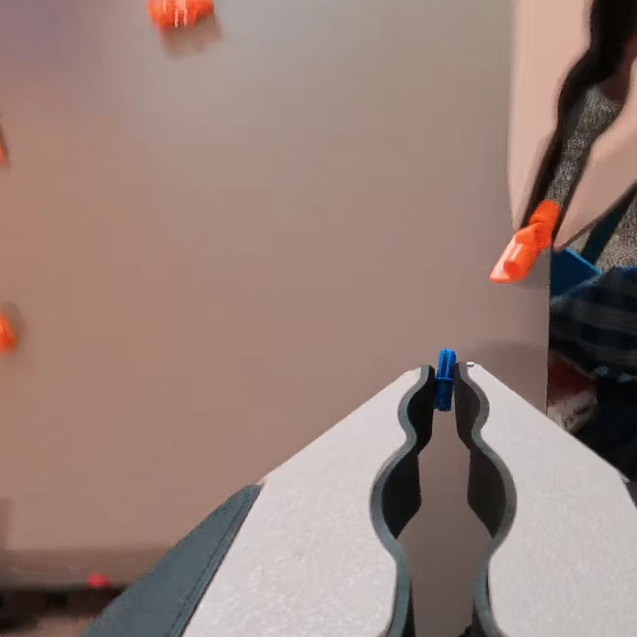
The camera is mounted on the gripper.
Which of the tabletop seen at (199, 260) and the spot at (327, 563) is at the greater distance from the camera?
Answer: the tabletop seen at (199, 260)
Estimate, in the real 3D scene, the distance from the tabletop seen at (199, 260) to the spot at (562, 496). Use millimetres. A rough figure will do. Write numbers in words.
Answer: one hundred eighty millimetres
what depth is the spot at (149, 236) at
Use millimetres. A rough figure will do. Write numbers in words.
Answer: two hundred forty-six millimetres
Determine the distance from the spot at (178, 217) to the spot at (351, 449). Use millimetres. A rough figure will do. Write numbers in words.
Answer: one hundred sixty-seven millimetres
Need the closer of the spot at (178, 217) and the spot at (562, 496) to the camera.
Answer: the spot at (562, 496)
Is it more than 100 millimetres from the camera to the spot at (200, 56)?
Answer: yep
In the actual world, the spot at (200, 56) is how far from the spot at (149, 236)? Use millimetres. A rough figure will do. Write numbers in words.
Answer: eighty-eight millimetres
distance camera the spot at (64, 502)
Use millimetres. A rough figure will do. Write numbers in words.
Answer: two hundred millimetres
